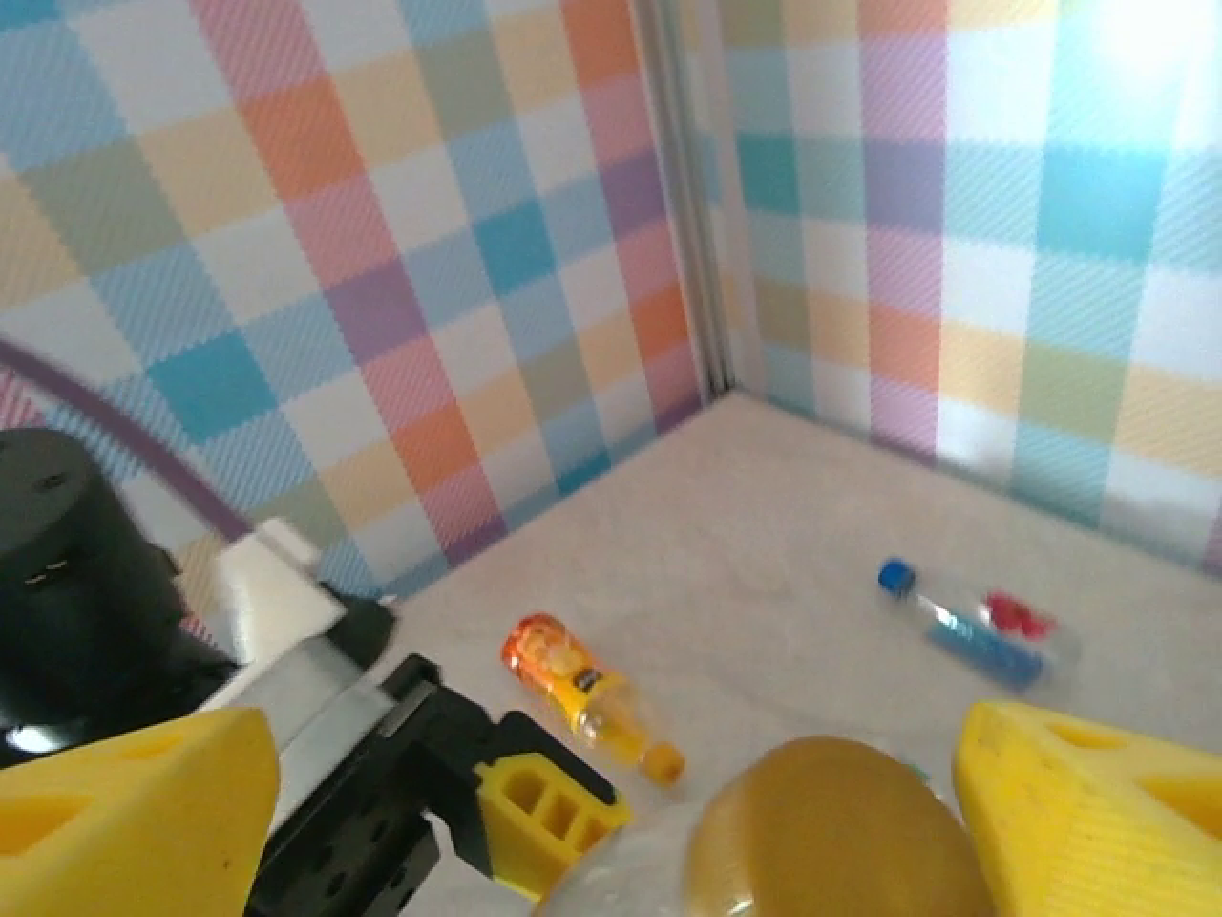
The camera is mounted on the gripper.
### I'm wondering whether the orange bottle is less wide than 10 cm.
Yes

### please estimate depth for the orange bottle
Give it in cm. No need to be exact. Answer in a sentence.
It's 60 cm away.

